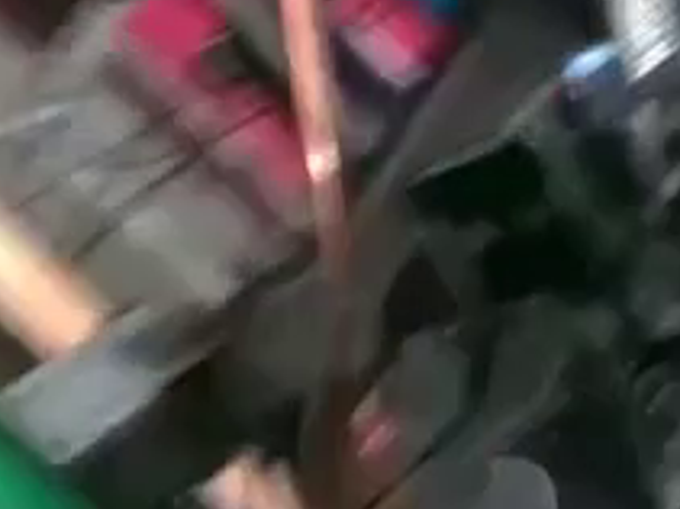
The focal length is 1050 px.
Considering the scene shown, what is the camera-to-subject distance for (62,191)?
7.914 ft

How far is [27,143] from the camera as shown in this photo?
2.439 m

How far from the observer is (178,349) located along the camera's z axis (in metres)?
0.570

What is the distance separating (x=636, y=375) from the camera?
0.222m

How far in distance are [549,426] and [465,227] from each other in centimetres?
7.0

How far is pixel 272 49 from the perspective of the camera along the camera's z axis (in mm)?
1144

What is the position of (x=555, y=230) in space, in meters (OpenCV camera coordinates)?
(0.054, -0.006, 0.258)

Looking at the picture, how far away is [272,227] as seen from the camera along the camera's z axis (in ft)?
8.548

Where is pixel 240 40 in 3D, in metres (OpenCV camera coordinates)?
(-0.101, -0.229, 1.190)

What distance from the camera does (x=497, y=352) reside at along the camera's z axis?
23.8 centimetres

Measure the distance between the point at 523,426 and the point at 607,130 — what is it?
0.080 m

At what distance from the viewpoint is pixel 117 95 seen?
8.683 ft

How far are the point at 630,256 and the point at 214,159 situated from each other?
2.418m

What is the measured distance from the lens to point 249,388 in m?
0.539

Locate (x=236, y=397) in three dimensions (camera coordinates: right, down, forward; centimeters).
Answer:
(-5.0, 7.4, 54.6)
